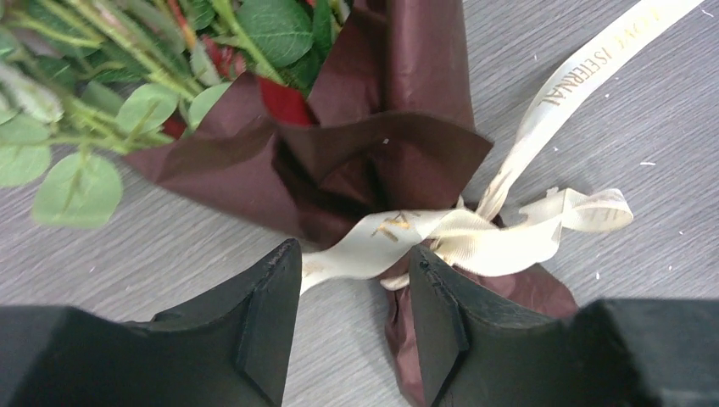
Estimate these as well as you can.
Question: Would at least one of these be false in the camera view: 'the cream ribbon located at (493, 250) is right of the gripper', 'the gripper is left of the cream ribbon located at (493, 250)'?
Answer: No

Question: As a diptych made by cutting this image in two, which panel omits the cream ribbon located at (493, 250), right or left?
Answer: Left

